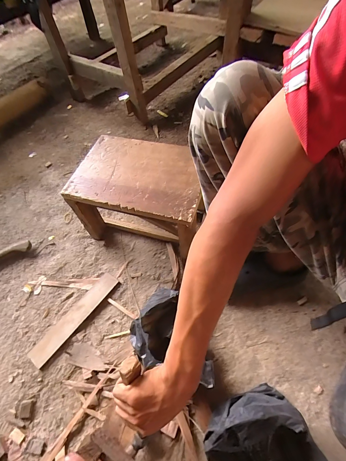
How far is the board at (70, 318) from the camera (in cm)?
60.7
